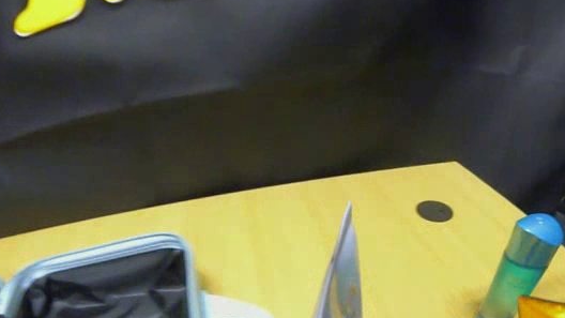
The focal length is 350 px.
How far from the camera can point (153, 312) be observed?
282 millimetres

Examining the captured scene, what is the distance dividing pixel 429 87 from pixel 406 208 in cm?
21.4

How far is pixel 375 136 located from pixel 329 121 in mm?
80

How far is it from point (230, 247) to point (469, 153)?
0.437 meters

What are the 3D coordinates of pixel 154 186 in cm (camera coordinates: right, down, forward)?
(-18.9, 3.8, 47.6)

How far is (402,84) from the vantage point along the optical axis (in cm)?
46.6

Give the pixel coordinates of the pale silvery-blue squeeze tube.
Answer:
[338,311]

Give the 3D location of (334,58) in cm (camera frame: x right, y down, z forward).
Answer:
(6.3, -15.5, 43.5)

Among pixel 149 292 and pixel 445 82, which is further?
pixel 445 82

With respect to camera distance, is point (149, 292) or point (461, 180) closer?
point (149, 292)

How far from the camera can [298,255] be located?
0.366 m

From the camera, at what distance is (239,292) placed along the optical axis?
325 mm

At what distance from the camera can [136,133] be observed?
43.2 centimetres

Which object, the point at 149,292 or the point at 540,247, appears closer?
the point at 540,247

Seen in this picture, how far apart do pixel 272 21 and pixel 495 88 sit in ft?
1.242

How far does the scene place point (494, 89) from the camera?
0.485 m

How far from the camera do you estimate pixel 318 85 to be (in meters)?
0.449

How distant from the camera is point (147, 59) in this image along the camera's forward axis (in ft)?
1.288
